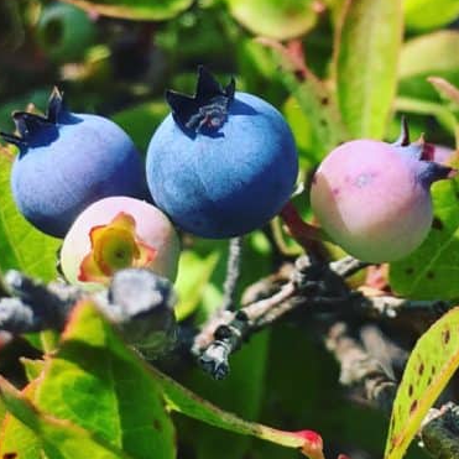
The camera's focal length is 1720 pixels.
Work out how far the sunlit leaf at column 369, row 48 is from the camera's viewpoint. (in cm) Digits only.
13.6
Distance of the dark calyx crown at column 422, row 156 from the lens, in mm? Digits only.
114
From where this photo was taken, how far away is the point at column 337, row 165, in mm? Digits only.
113
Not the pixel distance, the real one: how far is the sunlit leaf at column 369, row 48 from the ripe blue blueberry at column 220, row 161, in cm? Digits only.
3.3
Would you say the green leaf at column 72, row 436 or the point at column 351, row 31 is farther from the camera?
point at column 351, row 31
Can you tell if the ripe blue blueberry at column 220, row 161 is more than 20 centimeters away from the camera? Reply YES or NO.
NO
